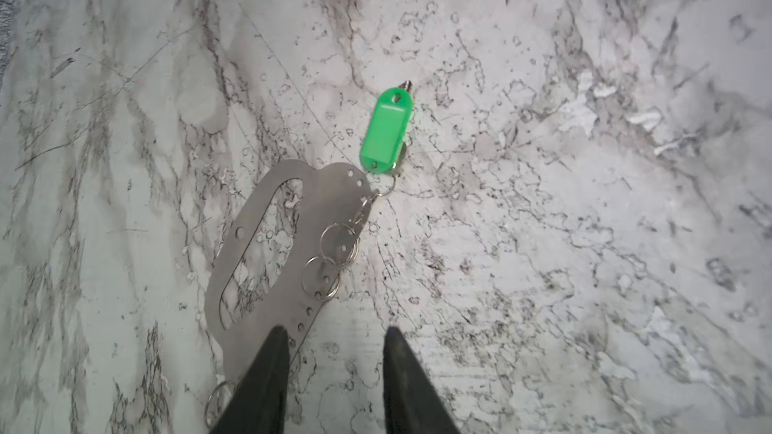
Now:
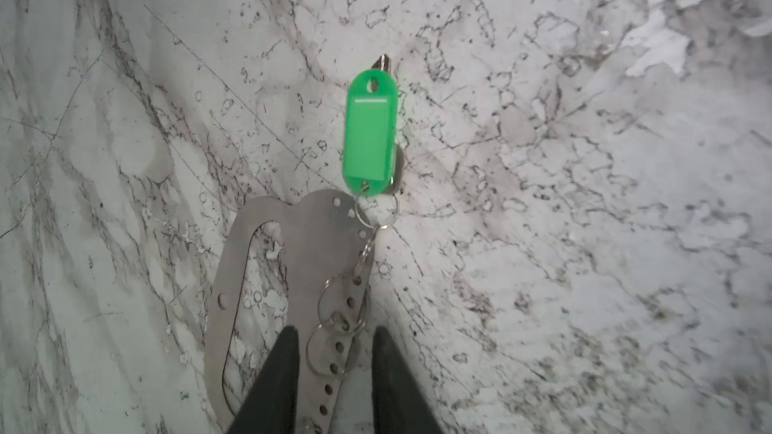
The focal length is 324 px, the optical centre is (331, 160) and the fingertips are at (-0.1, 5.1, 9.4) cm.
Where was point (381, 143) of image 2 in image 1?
[392, 139]
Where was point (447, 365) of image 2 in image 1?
[403, 305]
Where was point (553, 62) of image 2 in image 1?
[516, 111]
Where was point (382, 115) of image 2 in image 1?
[398, 120]
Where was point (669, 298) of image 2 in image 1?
[558, 276]
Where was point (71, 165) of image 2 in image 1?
[137, 105]
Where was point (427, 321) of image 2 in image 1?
[396, 270]
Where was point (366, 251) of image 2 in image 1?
[363, 213]
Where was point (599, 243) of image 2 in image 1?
[522, 233]
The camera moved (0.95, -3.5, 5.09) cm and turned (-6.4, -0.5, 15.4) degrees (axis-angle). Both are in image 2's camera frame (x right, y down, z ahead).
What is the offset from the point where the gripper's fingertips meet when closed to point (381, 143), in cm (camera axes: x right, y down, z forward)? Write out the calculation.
Match in image 1: (392, 139)
Lens distortion: small
Corrected for the turn = (392, 139) rotated by (6.4, 0.5, -15.4) degrees = (383, 86)
Disparity in y = 86 - 143 = -57 px
Pixels from centre = 86 - 160 = -74 px
Depth = (focal length × move down - pixels from centre × move ahead) / disparity = (324 × (-3.5) - (-74) × 5.09) / (-57) = (-1134 - (-376.66)) / (-57) = -757.34 / (-57) = 13.3 cm
Right of the camera = (x - centre x) × depth / focal length = (381 - 331) × 13.3 / 324 = 2.1 cm
Down from the camera = (y - centre y) × depth / focal length = (143 - 160) × 13.3 / 324 = -0.7 cm
Offset = (right, down, depth) - fingertips = (2.1, -0.7, 13.3) - (-0.1, 5.1, 9.4) = (2.2, -5.8, 3.9) cm
Between the fingers? no
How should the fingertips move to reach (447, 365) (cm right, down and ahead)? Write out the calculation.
Match in image 1: (403, 305)
Lens distortion: small
Corrected for the turn = (403, 305) rotated by (6.4, 0.5, -15.4) degrees = (433, 241)
Disparity in y = 241 - 365 = -124 px
Pixels from centre = 241 - 160 = 81 px
Depth = (focal length × move down - pixels from centre × move ahead) / disparity = (324 × (-3.5) - 81 × 5.09) / (-124) = (-1134 - 412.29) / (-124) = -1546.29 / (-124) = 12.5 cm
Right of the camera ≈ 4.4 cm
Down from the camera ≈ 7.4 cm
Offset = (right, down, depth) - fingertips = (4.4, 7.4, 12.5) - (-0.1, 5.1, 9.4) = (4.5, 2.3, 3.1) cm
Between the fingers? no
